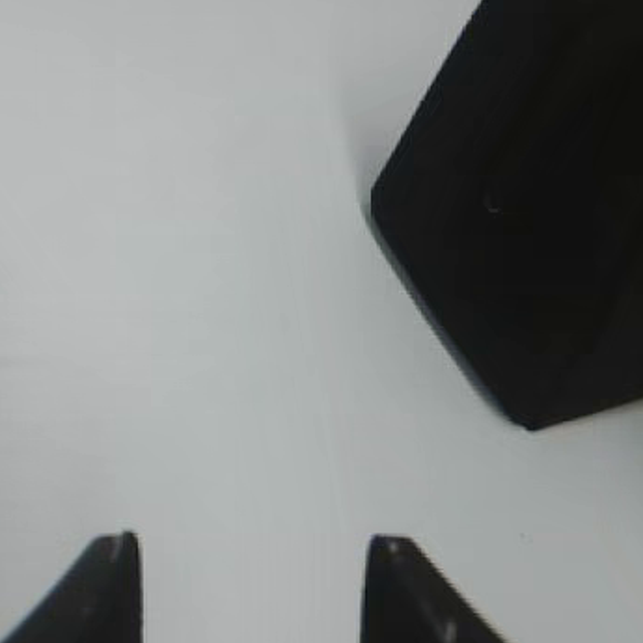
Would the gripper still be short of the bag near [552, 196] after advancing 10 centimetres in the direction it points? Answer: yes
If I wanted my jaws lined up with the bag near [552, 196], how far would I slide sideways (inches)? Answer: 4.2 inches to the right, roughly.
